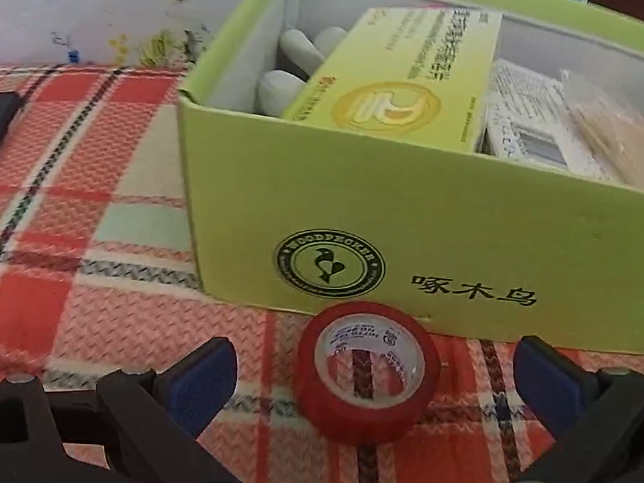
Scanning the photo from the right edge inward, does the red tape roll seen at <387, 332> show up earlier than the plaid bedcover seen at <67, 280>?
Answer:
Yes
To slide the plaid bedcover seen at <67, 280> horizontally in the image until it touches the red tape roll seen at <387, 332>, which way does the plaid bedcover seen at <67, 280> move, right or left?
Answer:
Right
